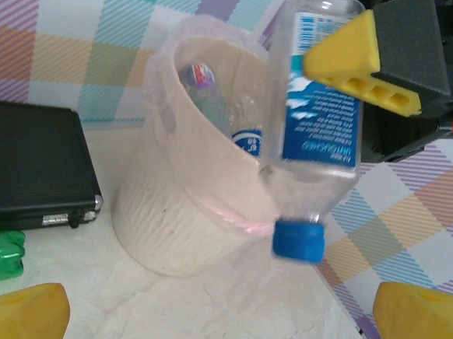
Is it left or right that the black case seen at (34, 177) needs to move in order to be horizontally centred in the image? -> right
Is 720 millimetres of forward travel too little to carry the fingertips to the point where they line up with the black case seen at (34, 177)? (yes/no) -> No.
